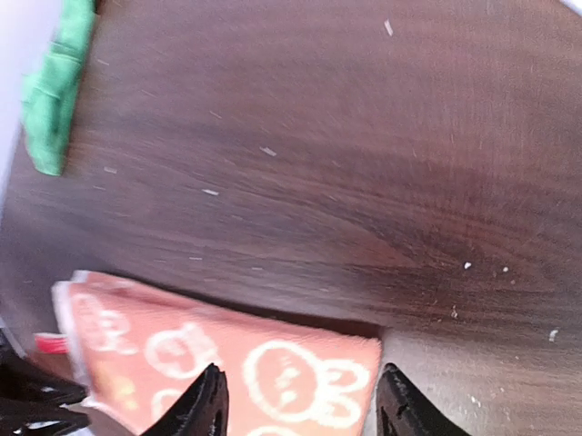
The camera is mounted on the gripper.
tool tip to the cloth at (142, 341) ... 136 mm
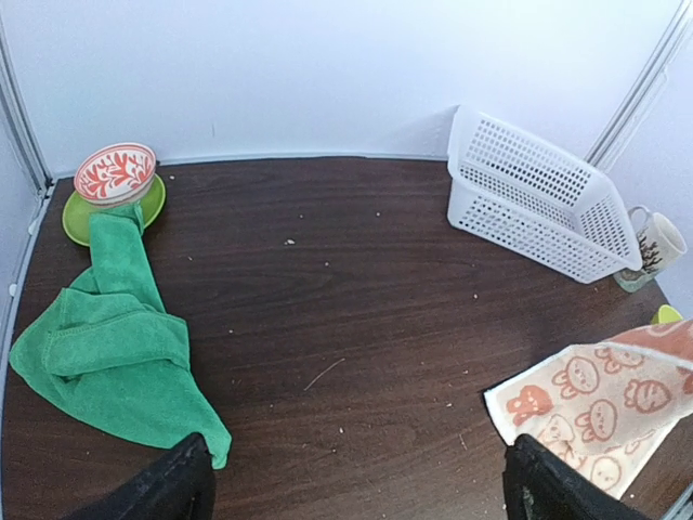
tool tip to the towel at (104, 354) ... 297 mm
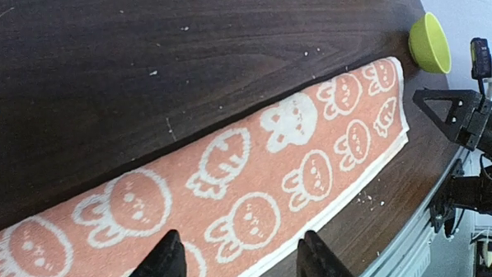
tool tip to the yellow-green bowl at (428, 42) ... 432 mm
